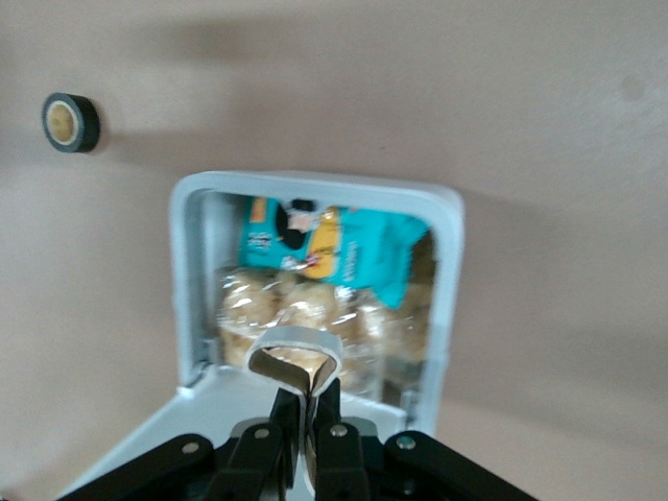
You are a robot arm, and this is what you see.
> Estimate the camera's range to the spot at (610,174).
Approximately 24.8 cm.
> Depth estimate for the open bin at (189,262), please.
Roughly 24.7 cm from the viewpoint.
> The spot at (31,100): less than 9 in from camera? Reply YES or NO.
NO.
